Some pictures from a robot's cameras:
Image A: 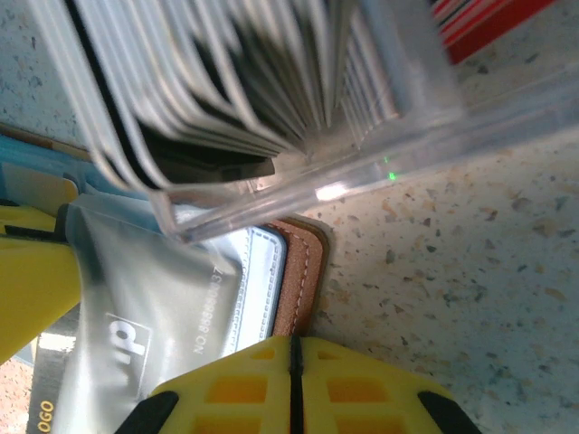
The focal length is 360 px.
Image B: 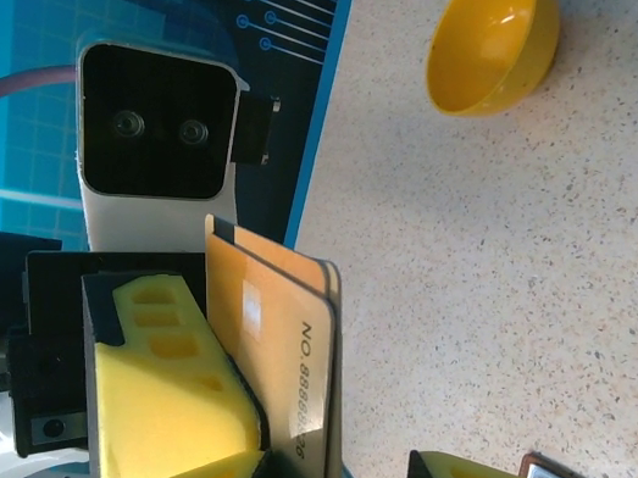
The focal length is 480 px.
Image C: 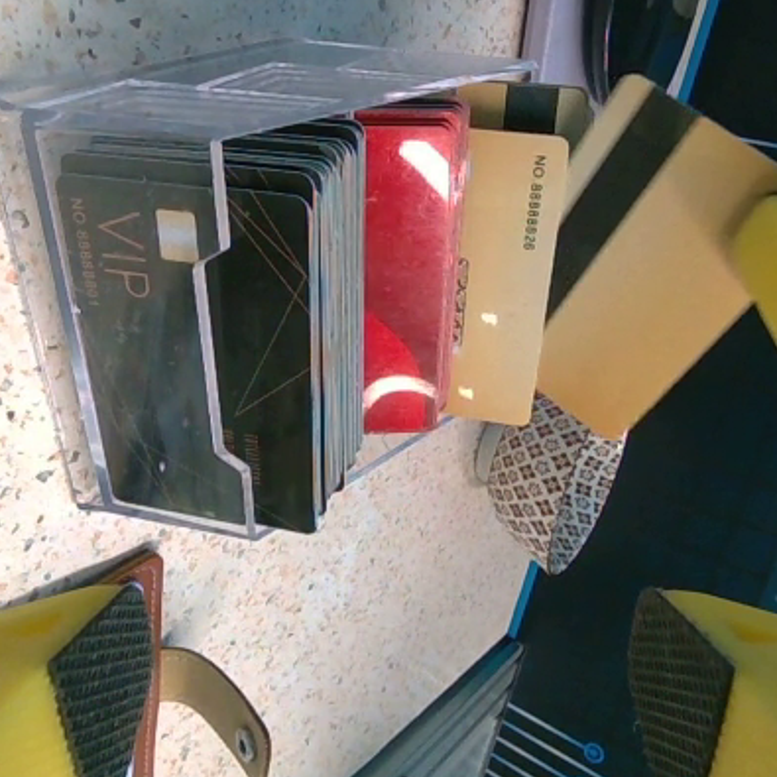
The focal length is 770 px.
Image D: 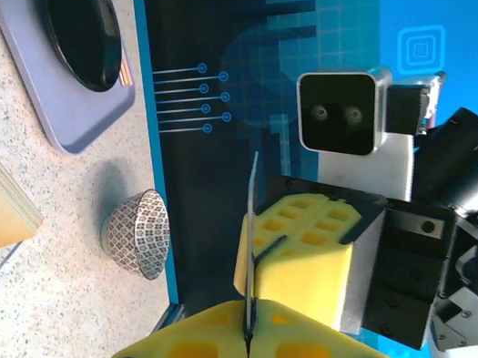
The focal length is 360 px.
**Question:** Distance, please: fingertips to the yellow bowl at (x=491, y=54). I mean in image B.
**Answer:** around 0.395 meters

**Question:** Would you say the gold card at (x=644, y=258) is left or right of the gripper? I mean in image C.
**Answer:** right

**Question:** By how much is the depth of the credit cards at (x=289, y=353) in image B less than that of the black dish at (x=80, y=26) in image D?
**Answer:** 0.324 meters

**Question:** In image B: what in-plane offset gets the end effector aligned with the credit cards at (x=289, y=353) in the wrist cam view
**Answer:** left: 0.008 meters; up: 0.030 meters

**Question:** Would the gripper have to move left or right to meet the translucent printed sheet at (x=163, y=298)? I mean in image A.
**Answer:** left

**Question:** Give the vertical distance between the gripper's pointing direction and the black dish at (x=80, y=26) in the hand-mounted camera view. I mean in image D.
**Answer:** up: 0.056 meters

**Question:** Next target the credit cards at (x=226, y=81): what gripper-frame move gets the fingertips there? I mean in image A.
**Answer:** left: 0.009 meters; up: 0.068 meters; back: 0.020 meters

